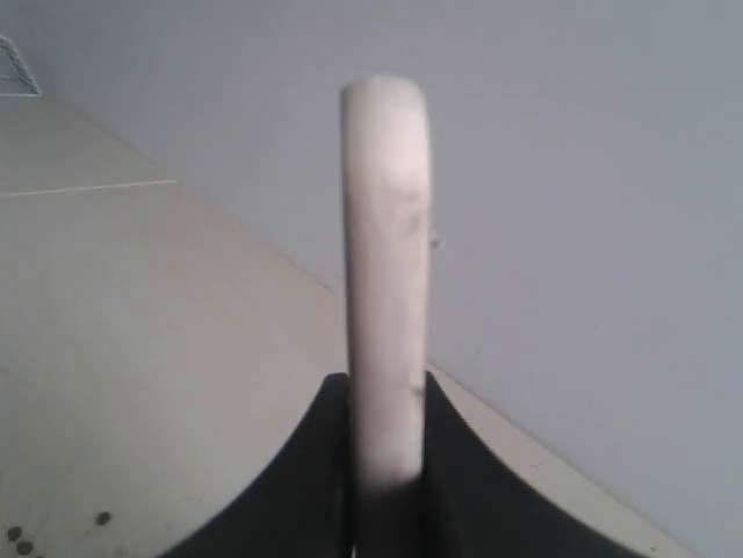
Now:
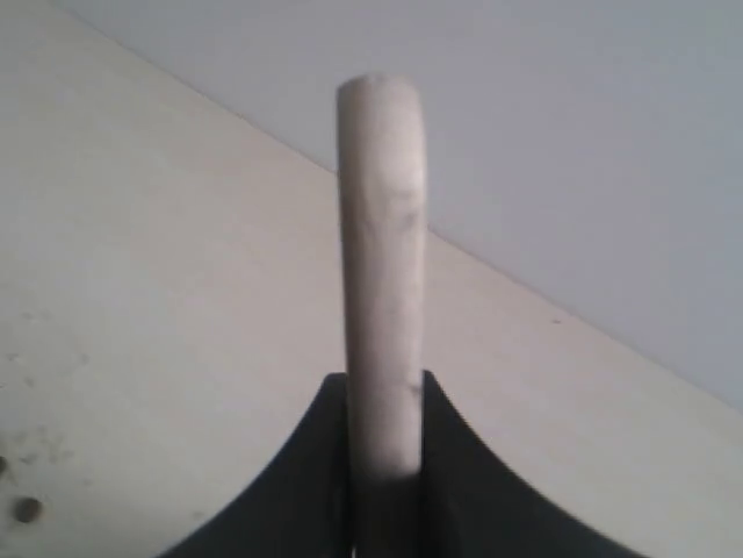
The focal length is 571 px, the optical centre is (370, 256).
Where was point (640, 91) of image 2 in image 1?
[686, 335]
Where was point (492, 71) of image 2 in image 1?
[557, 309]
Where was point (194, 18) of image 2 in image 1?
[338, 260]
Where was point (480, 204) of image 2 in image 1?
[562, 422]
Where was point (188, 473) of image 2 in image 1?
out of view
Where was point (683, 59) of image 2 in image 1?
[718, 310]
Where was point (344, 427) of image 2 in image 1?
on the gripper
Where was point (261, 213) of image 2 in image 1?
hidden
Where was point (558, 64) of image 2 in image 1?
[610, 307]
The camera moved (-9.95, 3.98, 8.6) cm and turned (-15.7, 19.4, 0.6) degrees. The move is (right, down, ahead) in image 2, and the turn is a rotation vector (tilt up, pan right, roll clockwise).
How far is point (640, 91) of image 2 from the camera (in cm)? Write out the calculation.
Same point in image 1: (686, 335)
Lens distortion: small
Without the rotation = (686, 335) rotated by (15.7, -19.4, -0.6) degrees = (465, 174)
Disparity in x = 465 - 640 = -175 px
Pixels from centre = 465 - 370 = 95 px
Depth = (focal length * move right - pixels from centre * move ahead) / disparity = (571 * (-9.95) - 95 * 8.6) / (-175) = (-5681.45 - 817) / (-175) = -6498.45 / (-175) = 37.1 cm
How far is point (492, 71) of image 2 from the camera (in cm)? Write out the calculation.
Same point in image 1: (557, 309)
Lens distortion: small
Without the rotation = (557, 309) rotated by (15.7, -19.4, -0.6) degrees = (357, 150)
Disparity in x = 357 - 492 = -135 px
Pixels from centre = 357 - 370 = -13 px
Depth = (focal length * move right - pixels from centre * move ahead) / disparity = (571 * (-9.95) - (-13) * 8.6) / (-135) = (-5681.45 - (-111.8)) / (-135) = -5569.65 / (-135) = 41.3 cm
